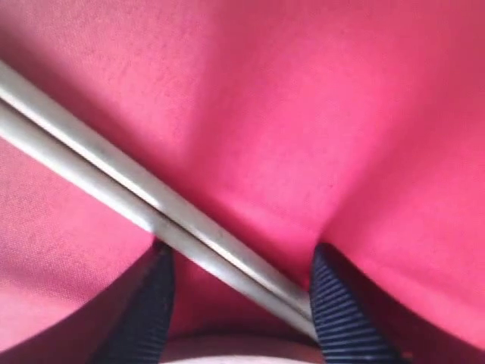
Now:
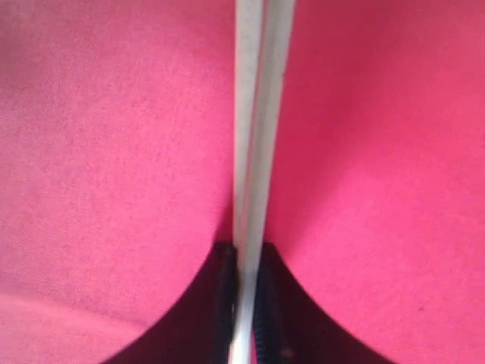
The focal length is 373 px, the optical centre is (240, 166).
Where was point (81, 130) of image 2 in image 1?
out of view
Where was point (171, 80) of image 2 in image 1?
out of view
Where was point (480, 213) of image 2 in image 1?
out of view
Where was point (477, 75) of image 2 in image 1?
out of view
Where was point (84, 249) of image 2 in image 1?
out of view
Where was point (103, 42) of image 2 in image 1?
out of view
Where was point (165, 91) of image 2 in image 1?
out of view
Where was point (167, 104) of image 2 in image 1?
out of view
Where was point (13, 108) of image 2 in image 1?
out of view
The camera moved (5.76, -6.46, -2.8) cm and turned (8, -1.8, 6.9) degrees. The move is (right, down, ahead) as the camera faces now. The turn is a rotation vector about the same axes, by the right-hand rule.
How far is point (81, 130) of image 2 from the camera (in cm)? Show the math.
Same point in image 1: out of view, so can't triangulate
Estimated depth ≈ 10.2 cm
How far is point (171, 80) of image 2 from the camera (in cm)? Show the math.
Same point in image 1: out of view, so can't triangulate
Estimated depth ≈ 10.0 cm
